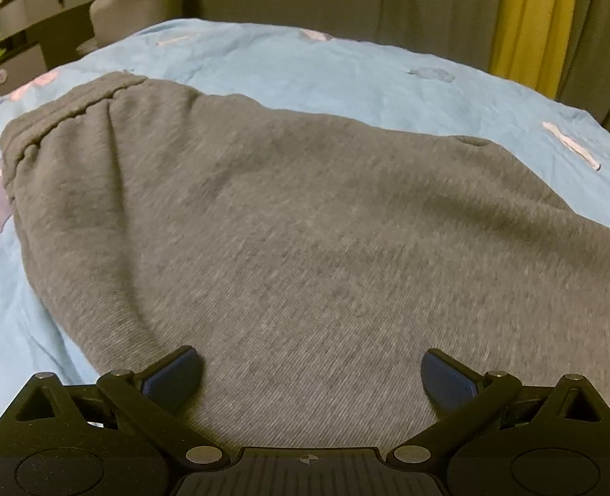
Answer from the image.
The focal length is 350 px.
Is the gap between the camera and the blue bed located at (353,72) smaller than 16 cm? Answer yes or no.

no

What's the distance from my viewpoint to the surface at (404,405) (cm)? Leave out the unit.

12.2

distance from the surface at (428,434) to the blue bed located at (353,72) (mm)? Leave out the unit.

401

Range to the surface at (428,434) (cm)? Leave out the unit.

6.4

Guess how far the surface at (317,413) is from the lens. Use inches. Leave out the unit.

4.7

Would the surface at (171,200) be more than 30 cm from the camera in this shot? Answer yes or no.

no

